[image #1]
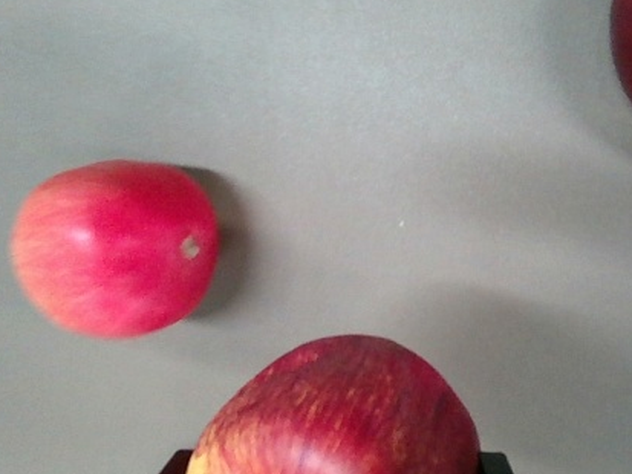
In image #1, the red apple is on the left.
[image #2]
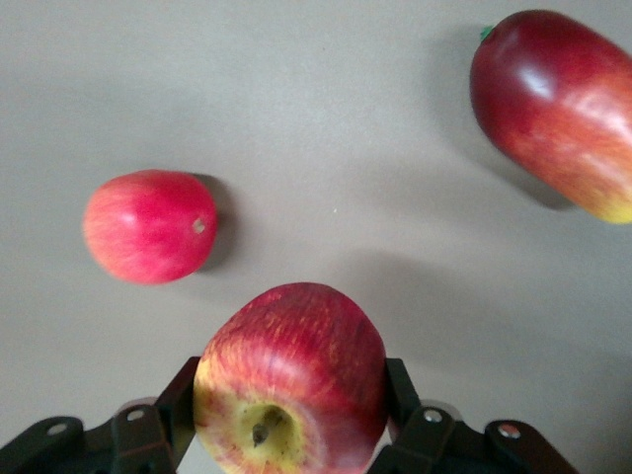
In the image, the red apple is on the left.
